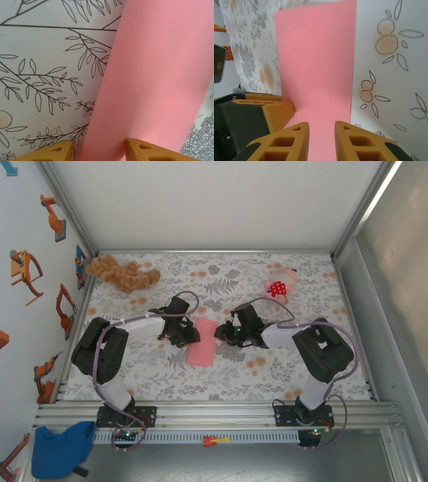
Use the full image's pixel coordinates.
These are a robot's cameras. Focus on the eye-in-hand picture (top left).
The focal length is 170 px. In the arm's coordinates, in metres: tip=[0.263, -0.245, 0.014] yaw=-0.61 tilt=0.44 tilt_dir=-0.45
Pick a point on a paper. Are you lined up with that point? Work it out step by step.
Paper: at (163, 67)
Going straight down, the gripper lands at: (100, 147)
Offset right in the image ≈ 0.039 m
Offset up in the image ≈ 0.040 m
Image right, in the arm's axes = (cos(yaw), sin(yaw)) = (cos(-0.61), sin(-0.61)) = (0.820, -0.573)
Image up, in the arm's axes = (-sin(yaw), cos(yaw)) = (0.573, 0.820)
Move = offset right × image right + offset up × image up = 0.039 × (0.820, -0.573) + 0.040 × (0.573, 0.820) = (0.055, 0.010) m
Target = tip + move = (0.263, -0.245) + (0.055, 0.010) = (0.318, -0.235) m
Length of the move = √(0.055² + 0.010²) = 0.056 m
Lined up (within 0.02 m)? 0.056 ≥ 0.02, so no
